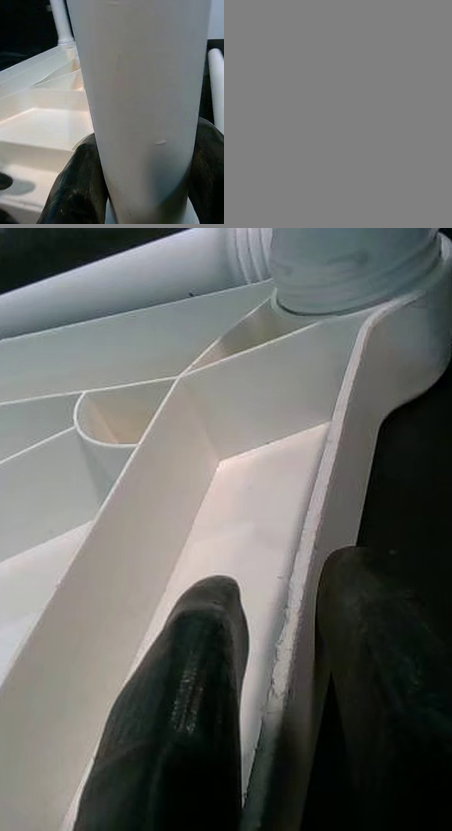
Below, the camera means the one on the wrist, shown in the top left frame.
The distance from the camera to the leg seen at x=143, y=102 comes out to 5.1 centimeters.
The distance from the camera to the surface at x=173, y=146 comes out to 5.6 centimeters.
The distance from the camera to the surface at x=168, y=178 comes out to 6.0 centimeters.
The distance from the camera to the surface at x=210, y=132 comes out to 6.3 centimeters.
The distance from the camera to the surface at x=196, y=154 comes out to 6.5 centimeters.
